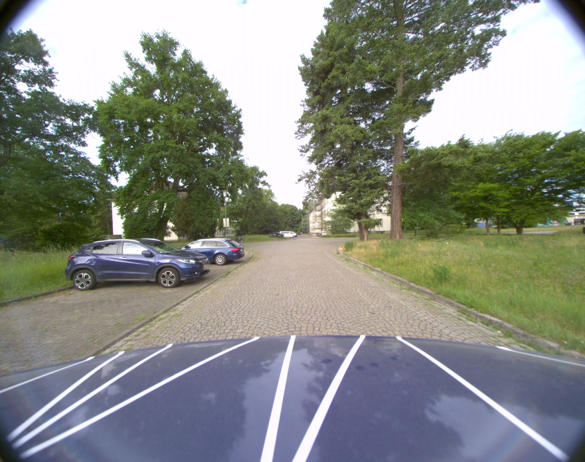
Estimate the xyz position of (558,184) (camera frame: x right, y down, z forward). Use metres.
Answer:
(25.84, -4.79, 20.02)

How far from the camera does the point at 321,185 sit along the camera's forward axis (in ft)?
67.2

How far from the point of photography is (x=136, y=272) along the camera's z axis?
20.9 ft

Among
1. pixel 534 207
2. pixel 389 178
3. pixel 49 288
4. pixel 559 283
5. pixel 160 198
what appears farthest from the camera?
pixel 534 207

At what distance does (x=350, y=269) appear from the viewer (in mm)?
9319

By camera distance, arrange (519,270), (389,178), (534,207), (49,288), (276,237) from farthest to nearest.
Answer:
1. (276,237)
2. (534,207)
3. (389,178)
4. (49,288)
5. (519,270)

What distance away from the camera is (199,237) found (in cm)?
4689

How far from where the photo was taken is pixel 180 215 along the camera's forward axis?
148 feet

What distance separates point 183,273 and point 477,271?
8.98 meters

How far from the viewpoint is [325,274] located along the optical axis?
317 inches

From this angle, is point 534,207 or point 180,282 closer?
point 180,282

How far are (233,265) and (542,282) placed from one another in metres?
11.9

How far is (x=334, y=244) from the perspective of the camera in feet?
83.7

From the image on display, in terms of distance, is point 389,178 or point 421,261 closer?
point 421,261

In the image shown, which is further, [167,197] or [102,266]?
[167,197]

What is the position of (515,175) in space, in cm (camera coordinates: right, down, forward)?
(2480, -644, 2299)

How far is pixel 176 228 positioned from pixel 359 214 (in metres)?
39.9

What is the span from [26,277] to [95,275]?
7.38 ft

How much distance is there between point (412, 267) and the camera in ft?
24.4

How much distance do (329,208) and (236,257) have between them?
46.9 metres

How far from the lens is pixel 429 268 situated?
7.13m

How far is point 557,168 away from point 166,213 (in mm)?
37701

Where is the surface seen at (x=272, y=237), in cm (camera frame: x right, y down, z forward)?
(-464, 100, 4472)
